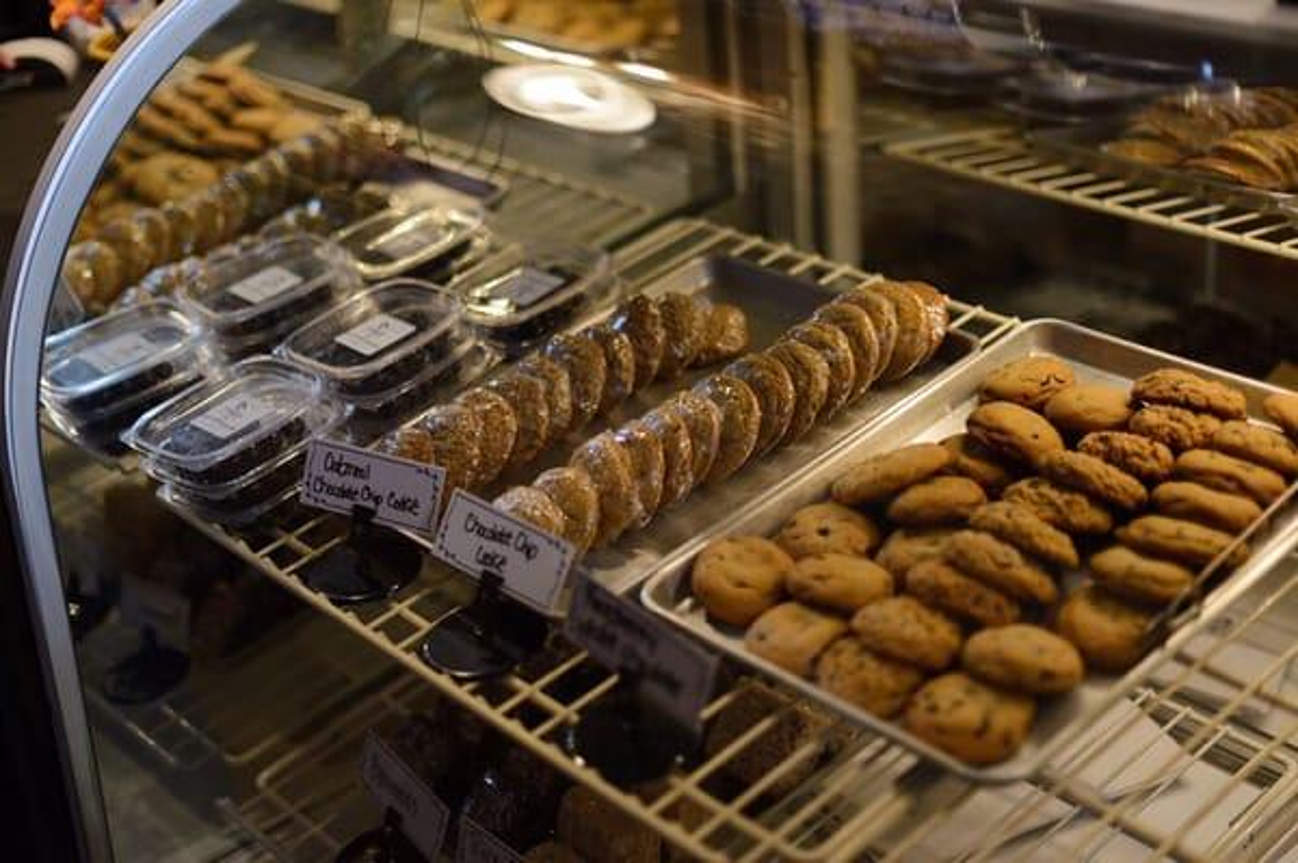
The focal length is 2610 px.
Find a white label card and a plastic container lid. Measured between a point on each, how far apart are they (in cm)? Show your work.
White label card: pixel (643, 649), depth ≈ 135.1 cm
Plastic container lid: pixel (377, 338), depth ≈ 178.7 cm
Gap in the image plane ≈ 25.5 cm
Depth gap = 178.7 − 135.1 = 43.6 cm
Total distance = √(gap in the image plane² + depth gap²) = √(25.5² + 43.6²) = 50.5 cm
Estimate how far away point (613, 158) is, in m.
2.025
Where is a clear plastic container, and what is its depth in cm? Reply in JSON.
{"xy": [236, 422], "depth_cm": 170.7}
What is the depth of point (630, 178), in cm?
204.6
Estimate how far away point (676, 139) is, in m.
1.996
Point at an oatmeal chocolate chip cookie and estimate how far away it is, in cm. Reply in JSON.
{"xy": [970, 719], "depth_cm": 133.2}
